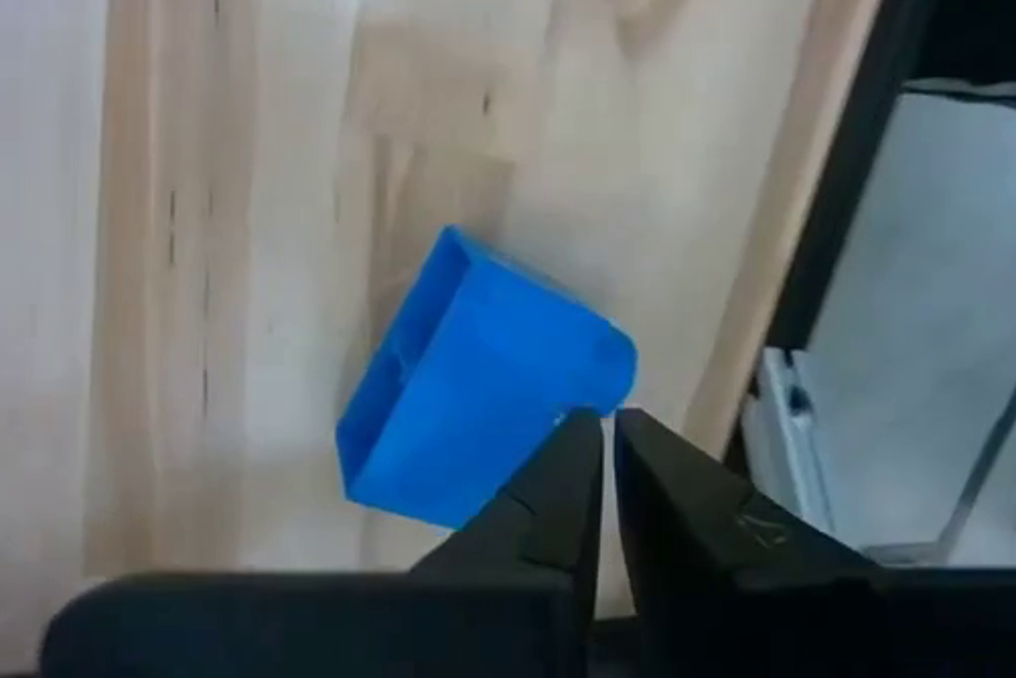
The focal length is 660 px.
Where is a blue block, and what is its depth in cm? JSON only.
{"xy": [495, 356], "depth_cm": 14.8}
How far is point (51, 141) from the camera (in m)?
0.130
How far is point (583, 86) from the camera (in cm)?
16.4
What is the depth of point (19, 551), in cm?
15.6
